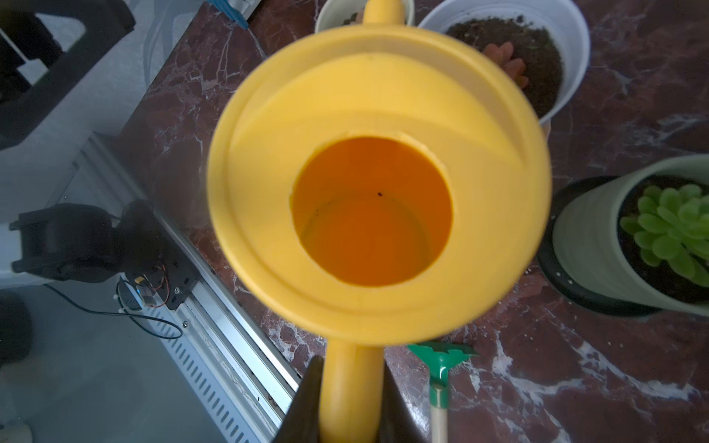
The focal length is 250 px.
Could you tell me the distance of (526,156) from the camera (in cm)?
6.4

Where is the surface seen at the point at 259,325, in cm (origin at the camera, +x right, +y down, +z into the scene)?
(-12.4, 13.6, 35.6)

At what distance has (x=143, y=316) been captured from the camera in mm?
412

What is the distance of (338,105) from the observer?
70mm

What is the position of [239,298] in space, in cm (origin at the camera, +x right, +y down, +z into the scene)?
(-15.9, 10.5, 37.1)

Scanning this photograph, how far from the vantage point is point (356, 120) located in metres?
0.069

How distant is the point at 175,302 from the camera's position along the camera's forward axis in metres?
0.392

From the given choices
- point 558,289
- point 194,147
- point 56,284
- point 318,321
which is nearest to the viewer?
point 318,321

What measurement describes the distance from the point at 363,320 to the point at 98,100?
0.725 meters

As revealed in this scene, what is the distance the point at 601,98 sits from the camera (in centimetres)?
27.3

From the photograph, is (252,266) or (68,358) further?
(68,358)

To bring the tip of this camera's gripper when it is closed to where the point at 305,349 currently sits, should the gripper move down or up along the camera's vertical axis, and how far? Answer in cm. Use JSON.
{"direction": "down", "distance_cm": 10.6}

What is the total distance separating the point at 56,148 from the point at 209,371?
0.544m

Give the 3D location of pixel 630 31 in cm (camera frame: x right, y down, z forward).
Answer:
(31.2, -19.5, 27.3)

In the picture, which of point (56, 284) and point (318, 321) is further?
point (56, 284)

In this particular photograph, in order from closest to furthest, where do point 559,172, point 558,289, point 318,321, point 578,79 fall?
1. point 318,321
2. point 578,79
3. point 558,289
4. point 559,172

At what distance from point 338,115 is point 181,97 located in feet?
1.742

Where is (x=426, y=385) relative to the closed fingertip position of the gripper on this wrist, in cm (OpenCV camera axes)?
(9.2, 12.3, 19.0)

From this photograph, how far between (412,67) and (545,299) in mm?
300

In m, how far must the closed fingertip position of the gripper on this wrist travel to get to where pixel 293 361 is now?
0.277

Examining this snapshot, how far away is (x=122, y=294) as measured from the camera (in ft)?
1.424

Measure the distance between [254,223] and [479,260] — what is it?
56 mm

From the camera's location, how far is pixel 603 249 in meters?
0.187

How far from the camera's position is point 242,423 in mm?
342

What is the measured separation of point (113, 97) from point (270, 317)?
1.809 feet

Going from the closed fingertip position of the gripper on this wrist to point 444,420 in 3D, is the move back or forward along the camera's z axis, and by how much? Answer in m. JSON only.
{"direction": "forward", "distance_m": 0.165}

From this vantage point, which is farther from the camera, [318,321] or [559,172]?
[559,172]
